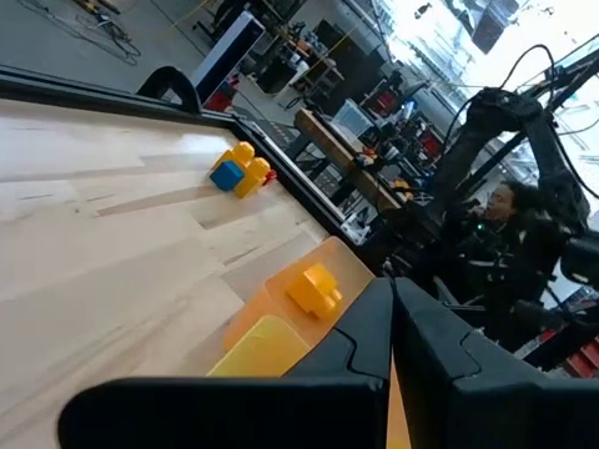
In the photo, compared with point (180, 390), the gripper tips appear higher.
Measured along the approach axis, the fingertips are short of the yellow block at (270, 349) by 15.5 cm.
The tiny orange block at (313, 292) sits 37.7 cm from the gripper's fingertips.
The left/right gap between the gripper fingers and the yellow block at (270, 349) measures 7.5 cm to the left.
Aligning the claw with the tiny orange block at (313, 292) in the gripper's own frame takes 6.2 cm to the left and 17.8 cm down.
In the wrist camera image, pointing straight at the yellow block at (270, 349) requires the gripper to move down.
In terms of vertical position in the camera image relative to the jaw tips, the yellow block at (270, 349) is further down.
